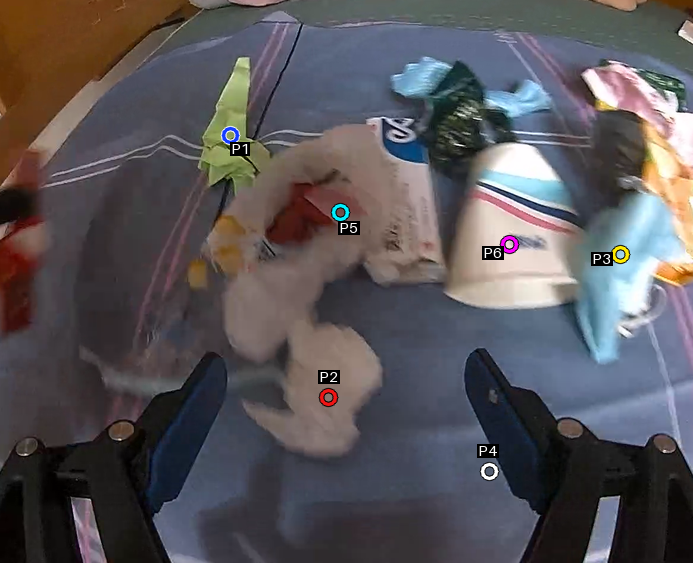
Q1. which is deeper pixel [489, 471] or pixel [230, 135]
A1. pixel [230, 135]

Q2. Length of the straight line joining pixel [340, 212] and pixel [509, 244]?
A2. about 8.3 centimeters

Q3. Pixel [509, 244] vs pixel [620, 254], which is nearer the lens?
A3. pixel [620, 254]

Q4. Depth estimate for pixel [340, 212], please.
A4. about 16.3 centimeters

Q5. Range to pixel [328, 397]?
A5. about 14.9 centimeters

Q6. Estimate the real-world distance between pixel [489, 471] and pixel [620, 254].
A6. about 11.3 centimeters

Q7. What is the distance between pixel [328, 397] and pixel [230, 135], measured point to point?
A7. about 21.1 centimeters

